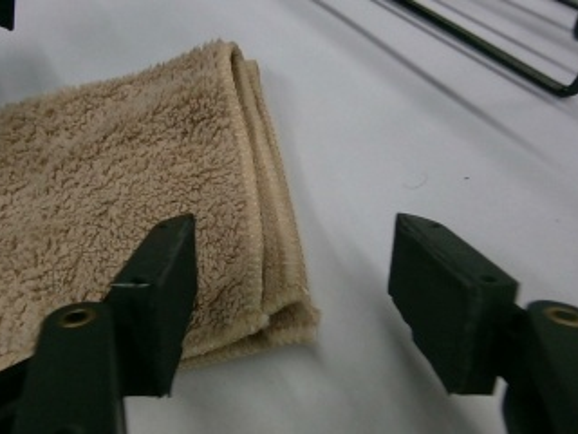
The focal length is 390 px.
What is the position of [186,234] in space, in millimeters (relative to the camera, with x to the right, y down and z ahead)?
(-24, 4, 89)

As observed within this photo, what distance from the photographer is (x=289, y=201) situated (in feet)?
0.460

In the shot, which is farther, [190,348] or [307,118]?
[307,118]

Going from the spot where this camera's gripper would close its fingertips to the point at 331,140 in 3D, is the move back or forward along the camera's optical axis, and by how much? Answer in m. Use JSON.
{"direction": "forward", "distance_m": 0.047}

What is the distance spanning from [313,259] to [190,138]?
0.213 feet

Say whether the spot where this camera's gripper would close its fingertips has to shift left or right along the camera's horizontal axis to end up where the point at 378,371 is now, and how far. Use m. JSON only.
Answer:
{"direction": "right", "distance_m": 0.025}

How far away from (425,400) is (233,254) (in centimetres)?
6.7

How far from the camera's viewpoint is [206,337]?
10.4cm

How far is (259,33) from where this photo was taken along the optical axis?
0.198 m

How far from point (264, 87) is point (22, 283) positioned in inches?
4.92

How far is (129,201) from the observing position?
5.46 inches

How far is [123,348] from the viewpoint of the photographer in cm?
6.6

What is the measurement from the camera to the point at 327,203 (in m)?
0.146

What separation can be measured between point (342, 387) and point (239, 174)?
0.075m

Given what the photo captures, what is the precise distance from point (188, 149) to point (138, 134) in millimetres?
24

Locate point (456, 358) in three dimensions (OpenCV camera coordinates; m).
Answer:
(0.031, 0.026, 0.074)

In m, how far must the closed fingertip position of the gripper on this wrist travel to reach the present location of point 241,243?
0.015

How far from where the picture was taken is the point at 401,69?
0.568 feet

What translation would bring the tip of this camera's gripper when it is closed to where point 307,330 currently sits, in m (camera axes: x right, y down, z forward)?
(0.005, 0.026, 0.002)

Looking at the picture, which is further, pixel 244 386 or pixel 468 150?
pixel 468 150

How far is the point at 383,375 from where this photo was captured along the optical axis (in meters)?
0.116

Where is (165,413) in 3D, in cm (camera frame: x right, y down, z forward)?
(-3.8, 6.0, 11.8)

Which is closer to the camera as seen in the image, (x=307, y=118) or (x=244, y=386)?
(x=244, y=386)

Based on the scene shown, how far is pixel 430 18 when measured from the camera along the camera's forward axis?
0.185 m

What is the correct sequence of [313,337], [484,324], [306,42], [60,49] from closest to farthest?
1. [484,324]
2. [313,337]
3. [306,42]
4. [60,49]

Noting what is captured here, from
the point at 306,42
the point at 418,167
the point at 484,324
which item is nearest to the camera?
the point at 484,324

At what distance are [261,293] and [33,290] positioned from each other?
0.077 metres
